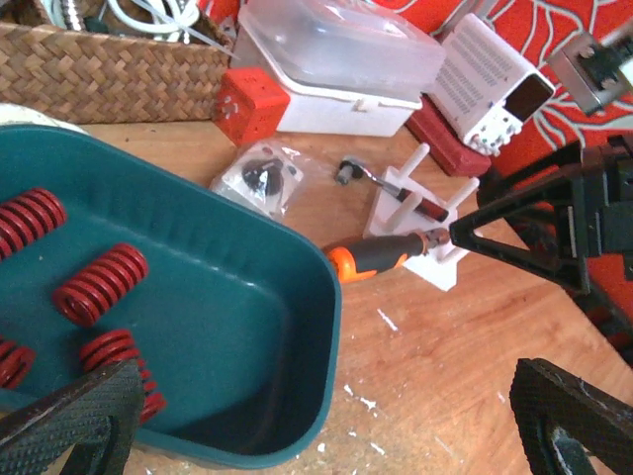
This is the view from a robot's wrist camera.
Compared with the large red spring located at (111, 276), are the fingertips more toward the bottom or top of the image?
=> bottom
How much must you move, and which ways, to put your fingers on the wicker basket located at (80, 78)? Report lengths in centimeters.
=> 19.5 to the left, 5.8 up, 25.3 forward
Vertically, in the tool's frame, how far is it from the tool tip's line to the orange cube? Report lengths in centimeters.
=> 3.0 up
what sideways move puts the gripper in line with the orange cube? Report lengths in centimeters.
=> 7.8 to the left
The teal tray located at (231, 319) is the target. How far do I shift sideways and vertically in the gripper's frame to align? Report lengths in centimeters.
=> 7.2 to the left, 10.7 down
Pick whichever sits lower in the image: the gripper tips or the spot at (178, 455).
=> the spot at (178, 455)
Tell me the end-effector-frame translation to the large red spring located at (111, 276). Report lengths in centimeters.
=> 13.5 to the left, 5.2 down, 13.4 forward
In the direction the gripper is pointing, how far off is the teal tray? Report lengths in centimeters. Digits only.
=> 16.6
